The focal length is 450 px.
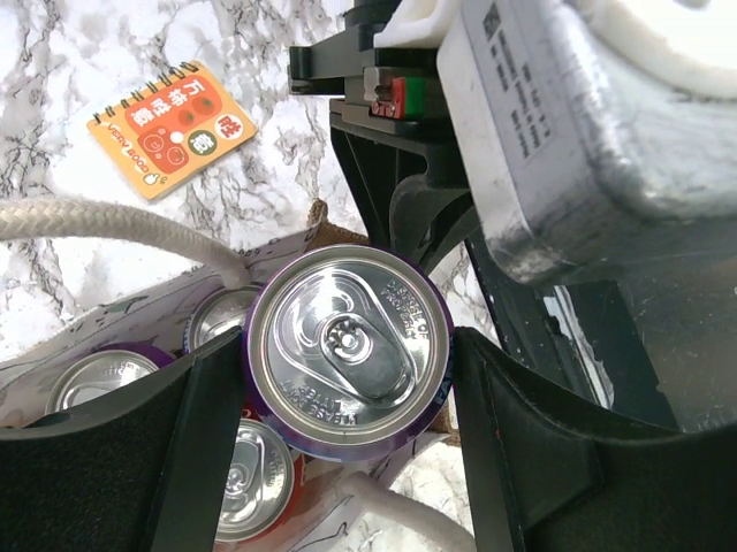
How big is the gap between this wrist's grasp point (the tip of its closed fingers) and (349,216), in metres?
0.24

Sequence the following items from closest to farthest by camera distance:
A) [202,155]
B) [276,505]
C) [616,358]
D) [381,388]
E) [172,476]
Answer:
[172,476] → [381,388] → [276,505] → [202,155] → [616,358]

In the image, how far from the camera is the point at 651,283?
41.0 cm

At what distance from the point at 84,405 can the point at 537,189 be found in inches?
3.48

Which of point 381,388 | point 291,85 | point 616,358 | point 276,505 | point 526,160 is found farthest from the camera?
point 616,358

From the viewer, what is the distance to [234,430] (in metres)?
0.12

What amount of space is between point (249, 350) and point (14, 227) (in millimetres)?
57

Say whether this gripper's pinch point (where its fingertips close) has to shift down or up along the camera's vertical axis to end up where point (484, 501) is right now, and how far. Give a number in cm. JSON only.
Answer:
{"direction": "down", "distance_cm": 3.2}

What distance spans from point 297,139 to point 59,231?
305 mm

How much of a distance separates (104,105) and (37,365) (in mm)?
250

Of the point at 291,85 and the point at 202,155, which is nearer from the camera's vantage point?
the point at 291,85

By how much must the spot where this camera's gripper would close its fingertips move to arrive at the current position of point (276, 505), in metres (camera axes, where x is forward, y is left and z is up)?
(0.061, 0.038, -0.086)

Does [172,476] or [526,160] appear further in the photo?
[172,476]

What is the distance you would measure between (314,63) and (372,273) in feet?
0.24

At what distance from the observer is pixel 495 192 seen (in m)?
0.07

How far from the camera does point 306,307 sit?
12.4 cm

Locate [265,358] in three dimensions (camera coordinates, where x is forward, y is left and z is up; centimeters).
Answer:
(11.9, 2.8, -2.0)

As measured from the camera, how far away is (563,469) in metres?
0.06

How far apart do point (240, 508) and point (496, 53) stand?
212mm

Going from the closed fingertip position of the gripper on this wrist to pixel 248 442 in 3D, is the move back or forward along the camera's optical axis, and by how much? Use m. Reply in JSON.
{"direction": "forward", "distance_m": 0.064}

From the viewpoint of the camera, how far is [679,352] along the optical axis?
0.40 m

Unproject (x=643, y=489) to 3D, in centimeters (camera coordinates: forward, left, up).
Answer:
(4.9, -3.0, -2.3)

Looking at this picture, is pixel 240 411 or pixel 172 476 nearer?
pixel 172 476

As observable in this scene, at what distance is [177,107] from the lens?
360mm

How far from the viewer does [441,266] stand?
14.95 inches

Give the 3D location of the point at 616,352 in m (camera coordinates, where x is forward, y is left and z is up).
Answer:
(0.387, -0.210, -0.061)

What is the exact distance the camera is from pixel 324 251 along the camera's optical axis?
129 mm
